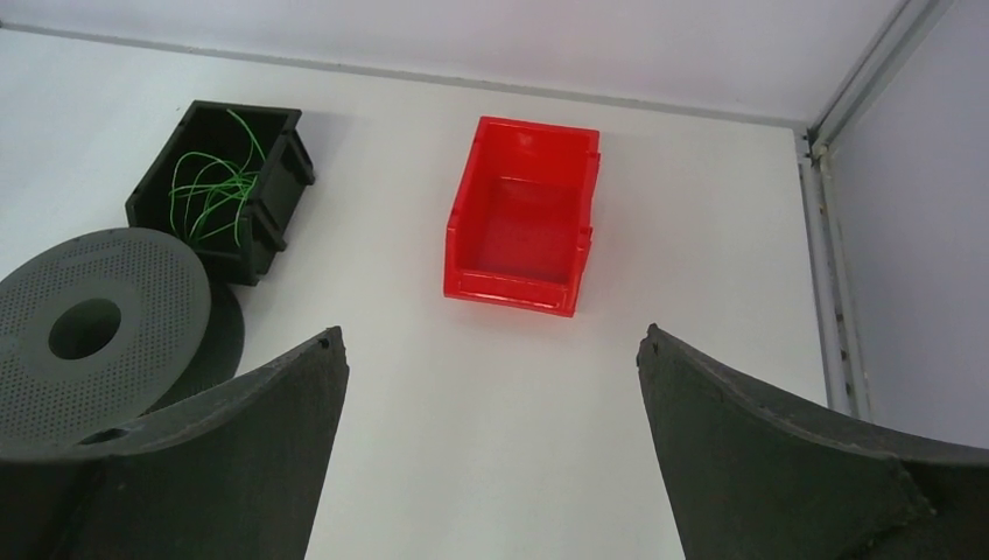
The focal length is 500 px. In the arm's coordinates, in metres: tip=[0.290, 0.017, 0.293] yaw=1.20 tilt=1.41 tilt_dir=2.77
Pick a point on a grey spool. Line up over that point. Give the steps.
Grey spool: pixel (104, 300)
Where the gripper would land: (509, 479)
Offset right in the image ~ -0.338 m
Offset up in the image ~ 0.135 m
Image right, in the arm's axes = (cos(yaw), sin(yaw)) = (cos(1.20), sin(1.20)) = (0.362, 0.932)
Image up, in the arm's axes = (-sin(yaw), cos(yaw)) = (-0.932, 0.362)
Move = offset right * image right + offset up * image up = -0.338 * (0.362, 0.932) + 0.135 * (-0.932, 0.362) = (-0.248, -0.266) m
New position = tip + move = (0.290, 0.017) + (-0.248, -0.266) = (0.042, -0.249) m
Length of the move = sqrt((-0.248)**2 + (-0.266)**2) = 0.364 m
Lined up before the move (within 0.02 m)? 0.364 >= 0.02, so no
